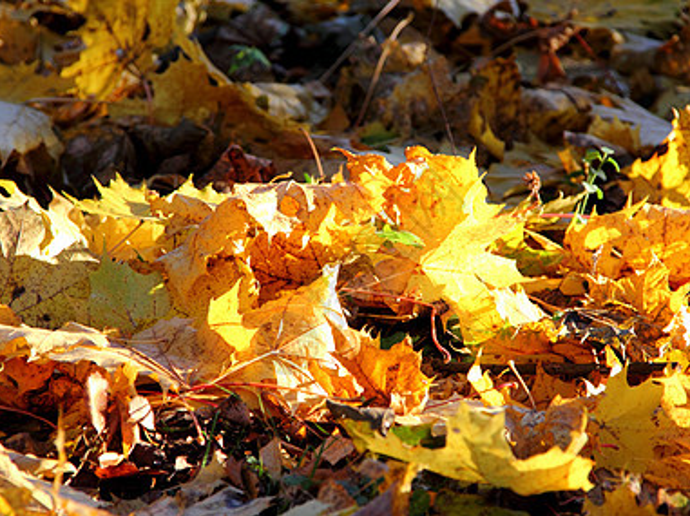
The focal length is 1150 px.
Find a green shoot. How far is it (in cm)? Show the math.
Position in the image: (594, 176)
Endpoints: (576, 219), (605, 147)
Span in the image = √((605 - 576)² + (219 - 147)²) = 78 px
True span ≈ 5.0 cm
Distance from the camera = focal length · true span / span in the image = 1150 · 5.0 / 78 = 73.7 cm
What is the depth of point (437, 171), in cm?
61.2
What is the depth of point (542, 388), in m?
0.588
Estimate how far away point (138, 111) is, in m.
0.902
